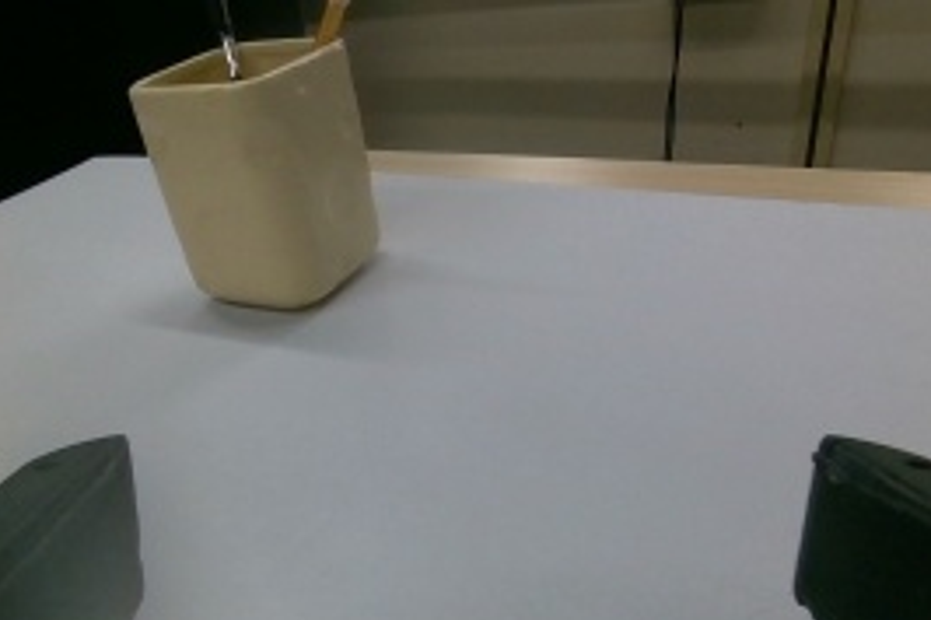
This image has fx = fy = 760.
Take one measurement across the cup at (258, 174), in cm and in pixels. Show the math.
Real size ≈ 9.9 cm
Edge pixels: (167, 205), (363, 139)
Size in pixels = √((363 - 167)² + (205 - 139)²) = 207 px
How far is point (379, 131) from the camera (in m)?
1.74
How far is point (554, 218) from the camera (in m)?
0.41
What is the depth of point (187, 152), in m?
0.34
